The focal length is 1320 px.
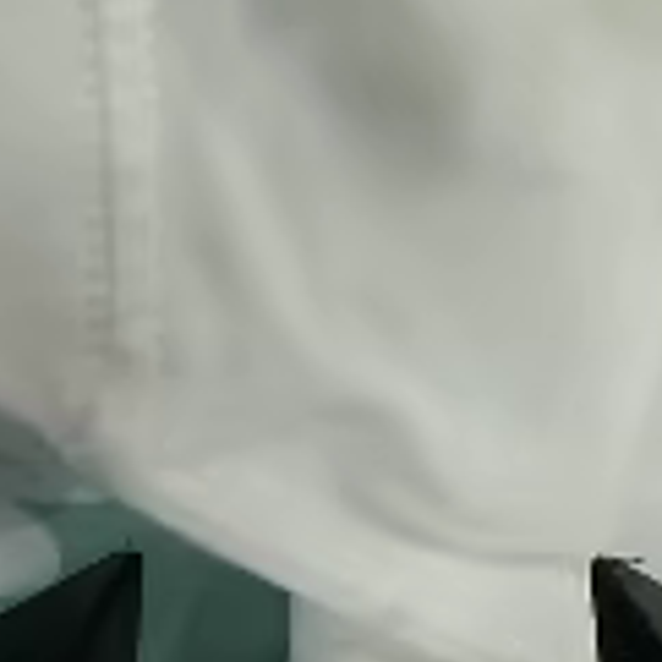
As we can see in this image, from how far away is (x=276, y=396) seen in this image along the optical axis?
0.172 meters

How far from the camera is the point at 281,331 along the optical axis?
0.542 feet

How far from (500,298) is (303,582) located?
0.051 meters

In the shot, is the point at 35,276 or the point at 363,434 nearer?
the point at 35,276

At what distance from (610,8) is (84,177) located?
75 millimetres

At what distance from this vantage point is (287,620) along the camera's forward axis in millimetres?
211

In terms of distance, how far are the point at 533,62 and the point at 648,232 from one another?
46 millimetres

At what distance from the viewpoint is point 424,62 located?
0.515ft

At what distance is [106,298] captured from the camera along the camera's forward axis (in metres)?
0.148

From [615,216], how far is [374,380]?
4.6 cm

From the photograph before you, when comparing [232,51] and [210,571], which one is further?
[210,571]

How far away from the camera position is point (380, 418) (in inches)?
7.28

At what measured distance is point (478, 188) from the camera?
0.175 m

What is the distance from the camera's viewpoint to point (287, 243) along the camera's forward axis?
0.160 meters

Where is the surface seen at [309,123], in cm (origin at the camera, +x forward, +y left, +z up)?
(15.3, 0.2, 2.4)

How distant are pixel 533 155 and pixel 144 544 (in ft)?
0.245

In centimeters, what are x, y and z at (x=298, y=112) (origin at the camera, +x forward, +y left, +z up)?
(15.1, 0.4, 2.5)

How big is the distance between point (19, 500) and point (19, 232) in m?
0.038

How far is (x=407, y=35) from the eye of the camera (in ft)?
0.503

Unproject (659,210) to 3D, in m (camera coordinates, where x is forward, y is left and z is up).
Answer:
(0.203, -0.051, 0.019)
